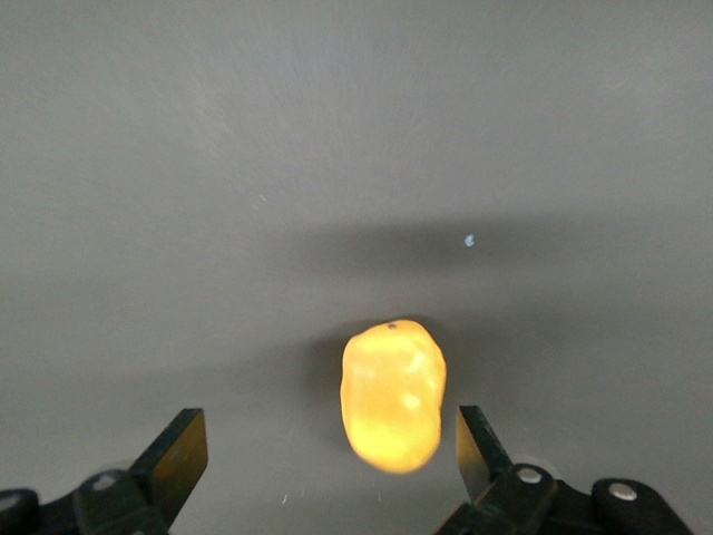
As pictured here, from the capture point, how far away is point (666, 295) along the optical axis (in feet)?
0.901

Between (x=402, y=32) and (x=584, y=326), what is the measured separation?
0.691ft

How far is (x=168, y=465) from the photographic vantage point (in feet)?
0.402

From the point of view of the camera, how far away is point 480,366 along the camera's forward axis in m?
0.284

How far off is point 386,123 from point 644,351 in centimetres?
22.5

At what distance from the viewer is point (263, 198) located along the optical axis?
0.256 meters

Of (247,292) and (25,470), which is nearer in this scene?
(247,292)

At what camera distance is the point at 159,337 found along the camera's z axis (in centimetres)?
27.5

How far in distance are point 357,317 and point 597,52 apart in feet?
0.676

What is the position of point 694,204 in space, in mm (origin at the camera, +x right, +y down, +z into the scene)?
(204, -41, 261)

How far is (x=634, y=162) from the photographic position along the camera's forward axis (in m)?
0.255

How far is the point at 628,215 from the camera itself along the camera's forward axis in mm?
262

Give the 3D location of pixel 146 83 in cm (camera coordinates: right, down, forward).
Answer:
(-12.0, -10.6, 24.0)

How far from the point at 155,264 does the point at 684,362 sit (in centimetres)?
34.9

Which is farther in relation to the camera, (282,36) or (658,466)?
(658,466)

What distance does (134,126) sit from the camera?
0.245m

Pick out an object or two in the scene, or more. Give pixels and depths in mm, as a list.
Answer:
- potato [393, 392]: 235 mm
